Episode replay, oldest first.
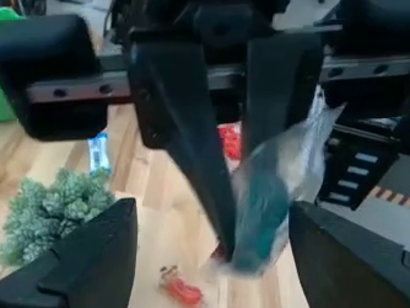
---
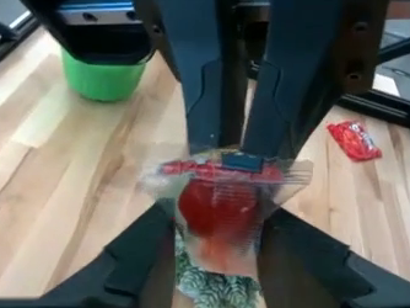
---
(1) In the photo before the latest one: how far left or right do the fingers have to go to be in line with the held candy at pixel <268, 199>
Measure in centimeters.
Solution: Right: 1.7cm
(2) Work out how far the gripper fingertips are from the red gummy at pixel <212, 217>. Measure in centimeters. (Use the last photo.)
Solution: 1.2cm
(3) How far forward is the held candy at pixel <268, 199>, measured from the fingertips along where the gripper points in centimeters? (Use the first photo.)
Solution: 1.2cm
